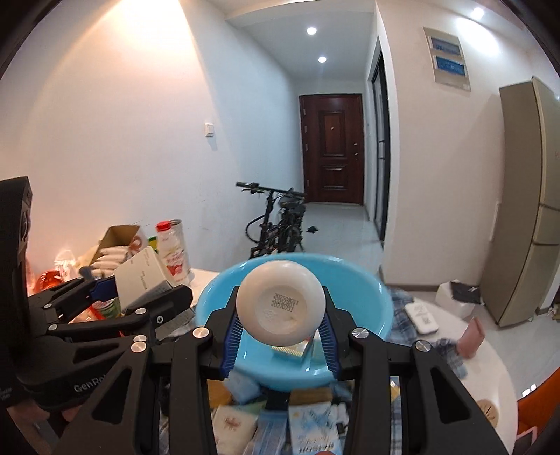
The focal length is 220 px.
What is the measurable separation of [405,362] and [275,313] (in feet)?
0.18

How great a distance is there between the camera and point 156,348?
0.07 m

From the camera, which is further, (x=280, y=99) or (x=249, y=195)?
(x=280, y=99)

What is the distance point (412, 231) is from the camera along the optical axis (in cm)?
134.2

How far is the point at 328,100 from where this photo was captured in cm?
329.4

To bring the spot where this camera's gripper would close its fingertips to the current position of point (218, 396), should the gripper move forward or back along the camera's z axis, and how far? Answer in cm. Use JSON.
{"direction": "forward", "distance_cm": 11.2}

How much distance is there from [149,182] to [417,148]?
5.247ft

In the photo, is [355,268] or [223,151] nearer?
[355,268]

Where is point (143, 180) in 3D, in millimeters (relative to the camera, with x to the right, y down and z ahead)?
(-656, -266, 857)

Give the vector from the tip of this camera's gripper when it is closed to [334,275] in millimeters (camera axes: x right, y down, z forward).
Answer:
(108, 43, 286)

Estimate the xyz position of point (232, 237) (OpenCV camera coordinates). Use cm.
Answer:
(-39.0, 1.4, 172.5)

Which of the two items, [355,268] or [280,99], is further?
[280,99]

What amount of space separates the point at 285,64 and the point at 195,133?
234.6 centimetres

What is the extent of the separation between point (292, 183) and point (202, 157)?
224.5 cm

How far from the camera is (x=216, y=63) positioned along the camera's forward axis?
1162mm

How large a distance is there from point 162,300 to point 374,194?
331.9 centimetres

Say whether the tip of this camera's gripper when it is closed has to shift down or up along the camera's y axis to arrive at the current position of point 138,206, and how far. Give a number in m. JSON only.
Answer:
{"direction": "up", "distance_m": 0.177}

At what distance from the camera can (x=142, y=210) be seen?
0.88m

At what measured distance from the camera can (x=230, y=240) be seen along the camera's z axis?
1702mm

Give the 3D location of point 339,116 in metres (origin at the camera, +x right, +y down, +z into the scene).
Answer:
(1.072, -2.173, 3.353)

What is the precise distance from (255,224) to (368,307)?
1.79m

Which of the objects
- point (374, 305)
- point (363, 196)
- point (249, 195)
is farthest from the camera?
point (363, 196)

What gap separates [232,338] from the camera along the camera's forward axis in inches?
3.17

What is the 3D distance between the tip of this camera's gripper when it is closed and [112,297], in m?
0.15

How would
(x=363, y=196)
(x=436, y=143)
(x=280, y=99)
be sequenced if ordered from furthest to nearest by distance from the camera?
(x=363, y=196)
(x=280, y=99)
(x=436, y=143)

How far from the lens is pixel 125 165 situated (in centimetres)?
74.1

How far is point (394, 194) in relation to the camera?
53.96 inches
